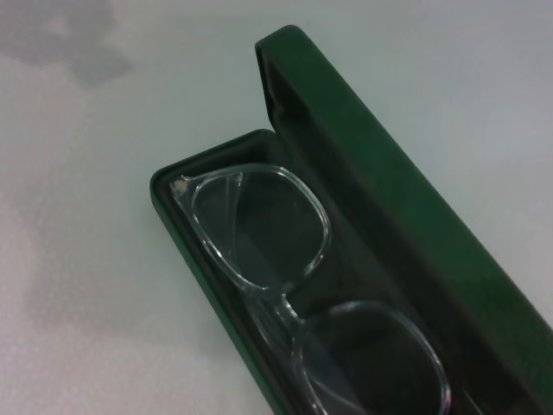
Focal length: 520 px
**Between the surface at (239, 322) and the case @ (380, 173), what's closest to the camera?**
case @ (380, 173)

